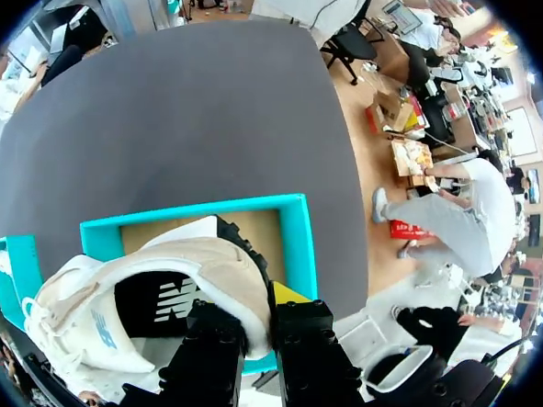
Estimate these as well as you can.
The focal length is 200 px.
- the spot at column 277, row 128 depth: 43.8 cm
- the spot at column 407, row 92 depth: 158.9 cm
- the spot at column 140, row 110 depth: 36.0 cm
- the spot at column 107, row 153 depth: 33.4 cm
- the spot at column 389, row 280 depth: 141.7 cm
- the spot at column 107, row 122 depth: 33.4 cm
